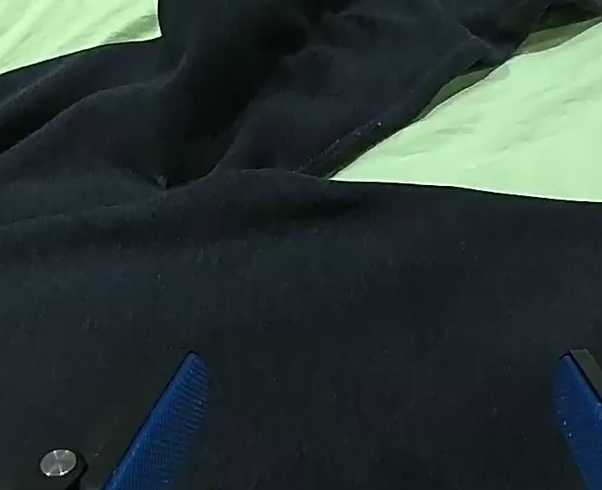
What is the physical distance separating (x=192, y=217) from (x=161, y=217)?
0.051 feet

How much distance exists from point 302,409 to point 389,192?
0.324 ft

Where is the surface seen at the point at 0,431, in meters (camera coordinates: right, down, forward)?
(-0.135, 0.083, 0.194)

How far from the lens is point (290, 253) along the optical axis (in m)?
0.217

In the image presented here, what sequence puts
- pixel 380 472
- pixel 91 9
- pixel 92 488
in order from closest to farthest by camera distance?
pixel 92 488, pixel 380 472, pixel 91 9

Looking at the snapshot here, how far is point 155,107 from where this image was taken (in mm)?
261

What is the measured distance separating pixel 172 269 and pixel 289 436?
8.8 cm

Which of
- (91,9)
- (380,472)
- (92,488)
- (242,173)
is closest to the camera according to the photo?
(92,488)

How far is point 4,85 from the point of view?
0.308 m

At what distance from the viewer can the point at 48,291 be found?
0.228 m

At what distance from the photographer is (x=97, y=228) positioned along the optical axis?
23.9cm

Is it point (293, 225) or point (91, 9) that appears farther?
point (91, 9)

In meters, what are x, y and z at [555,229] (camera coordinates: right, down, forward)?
(0.106, -0.006, 0.201)

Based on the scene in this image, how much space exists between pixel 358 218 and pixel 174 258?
0.269ft

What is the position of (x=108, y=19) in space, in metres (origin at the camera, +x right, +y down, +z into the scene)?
(-0.147, -0.161, 0.344)

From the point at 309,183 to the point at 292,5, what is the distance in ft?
0.395

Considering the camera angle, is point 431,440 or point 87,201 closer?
point 431,440

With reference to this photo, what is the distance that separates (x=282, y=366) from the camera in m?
0.194

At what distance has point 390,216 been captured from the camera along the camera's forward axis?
217 mm

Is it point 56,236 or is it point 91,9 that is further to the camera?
point 91,9

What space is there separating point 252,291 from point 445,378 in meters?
0.083

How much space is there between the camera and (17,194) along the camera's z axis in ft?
0.861

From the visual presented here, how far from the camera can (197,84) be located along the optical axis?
0.851ft
